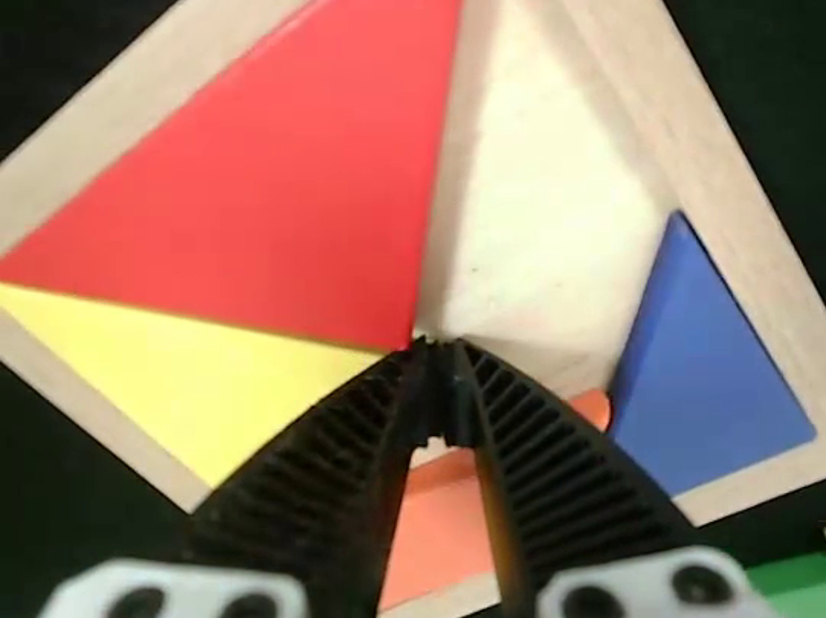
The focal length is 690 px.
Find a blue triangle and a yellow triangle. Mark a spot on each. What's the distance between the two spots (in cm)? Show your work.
Blue triangle: pixel (703, 371), depth ≈ 12.5 cm
Yellow triangle: pixel (185, 371), depth ≈ 13.5 cm
Difference in the image plane ≈ 9.8 cm
Depth difference = 13.5 − 12.5 = 1.0 cm
Total distance = √(difference in the image plane² + depth difference²) = √(9.8² + 1.0²) = 9.9 cm
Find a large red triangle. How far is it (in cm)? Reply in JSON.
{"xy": [292, 171], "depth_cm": 11.3}
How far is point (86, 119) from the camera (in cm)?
11.0
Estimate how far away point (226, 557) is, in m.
0.082
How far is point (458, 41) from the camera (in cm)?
10.4
